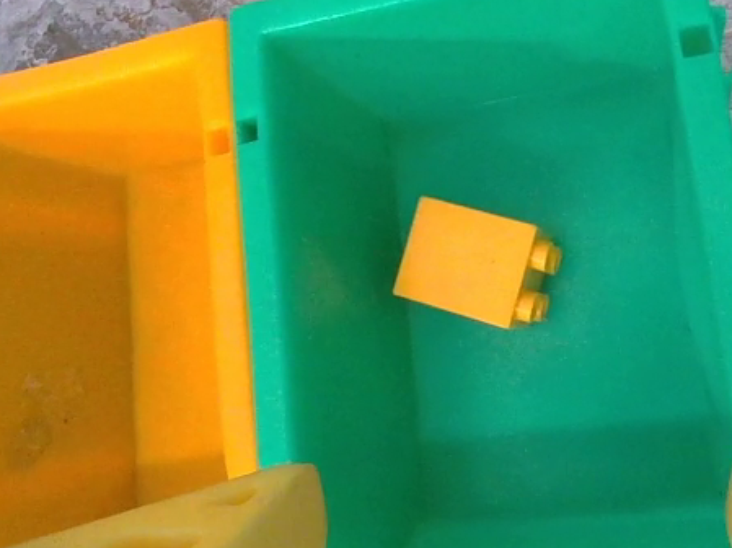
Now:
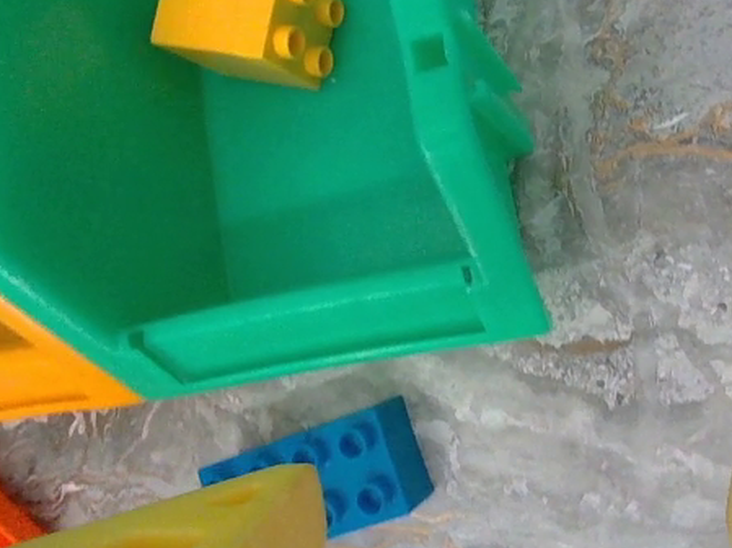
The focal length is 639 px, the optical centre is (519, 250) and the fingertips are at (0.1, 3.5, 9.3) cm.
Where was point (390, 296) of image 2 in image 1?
out of view
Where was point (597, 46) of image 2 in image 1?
out of view
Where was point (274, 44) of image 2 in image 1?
[518, 311]
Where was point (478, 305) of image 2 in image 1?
out of view
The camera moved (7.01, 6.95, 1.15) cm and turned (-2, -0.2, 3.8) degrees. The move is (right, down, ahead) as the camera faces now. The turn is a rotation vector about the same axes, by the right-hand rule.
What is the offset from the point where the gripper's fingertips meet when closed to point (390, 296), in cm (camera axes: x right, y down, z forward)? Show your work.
Match in image 1: out of view, so can't triangulate
Estimated depth ~ 15.5 cm
Right of the camera = (x - centre x) * depth / focal length = (390 - 519) * 15.5 / 639 = -3.1 cm
Down from the camera = (y - centre y) * depth / focal length = (296 - 250) * 15.5 / 639 = 1.1 cm
Offset = (right, down, depth) - fingertips = (-3.1, 1.1, 15.5) - (0.1, 3.5, 9.3) = (-3.2, -2.4, 6.2) cm
Would closing now pinch that exact spot? no
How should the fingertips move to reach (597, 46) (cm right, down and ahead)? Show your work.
Match in image 1: out of view, so can't triangulate
Estimated depth ~ 18.8 cm
Right of the camera = (x - centre x) * depth / focal length = (597 - 519) * 18.8 / 639 = 2.3 cm
Down from the camera = (y - centre y) * depth / focal length = (46 - 250) * 18.8 / 639 = -6.0 cm
Offset = (right, down, depth) - fingertips = (2.3, -6.0, 18.8) - (0.1, 3.5, 9.3) = (2.2, -9.5, 9.5) cm
Would closing now pinch that exact spot? no
